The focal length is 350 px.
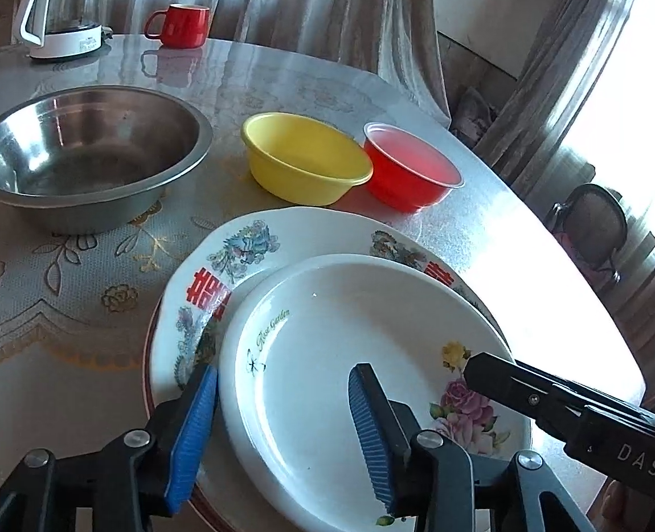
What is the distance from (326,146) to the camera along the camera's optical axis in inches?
12.74

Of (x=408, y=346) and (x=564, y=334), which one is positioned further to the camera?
(x=564, y=334)

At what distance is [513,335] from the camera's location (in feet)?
0.920

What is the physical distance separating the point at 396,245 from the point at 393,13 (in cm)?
182.9

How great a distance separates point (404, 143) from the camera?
372 millimetres

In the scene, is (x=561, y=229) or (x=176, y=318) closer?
(x=176, y=318)

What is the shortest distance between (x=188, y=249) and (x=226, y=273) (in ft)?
0.207

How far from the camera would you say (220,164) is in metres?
0.286

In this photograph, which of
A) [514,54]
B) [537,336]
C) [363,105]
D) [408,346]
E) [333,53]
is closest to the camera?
[408,346]

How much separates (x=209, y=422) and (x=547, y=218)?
1984 mm

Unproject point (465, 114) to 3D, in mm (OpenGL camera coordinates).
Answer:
(1094, 1165, -2385)

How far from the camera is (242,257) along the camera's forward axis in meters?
0.171

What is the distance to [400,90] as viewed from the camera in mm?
1733

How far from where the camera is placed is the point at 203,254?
0.510ft

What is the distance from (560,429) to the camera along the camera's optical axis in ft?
0.360

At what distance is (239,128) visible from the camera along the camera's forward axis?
34.8 cm

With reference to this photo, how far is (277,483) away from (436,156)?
36.2 centimetres

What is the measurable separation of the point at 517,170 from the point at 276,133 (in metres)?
2.391

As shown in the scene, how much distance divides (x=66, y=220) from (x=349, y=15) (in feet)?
5.836

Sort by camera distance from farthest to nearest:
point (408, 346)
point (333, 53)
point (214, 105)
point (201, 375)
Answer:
point (333, 53) > point (214, 105) > point (408, 346) > point (201, 375)

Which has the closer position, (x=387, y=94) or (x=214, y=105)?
(x=214, y=105)

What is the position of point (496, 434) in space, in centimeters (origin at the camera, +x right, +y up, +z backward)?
(9.0, -8.4, -15.1)

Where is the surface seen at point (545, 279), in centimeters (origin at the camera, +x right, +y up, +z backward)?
(28.7, -1.5, -39.3)
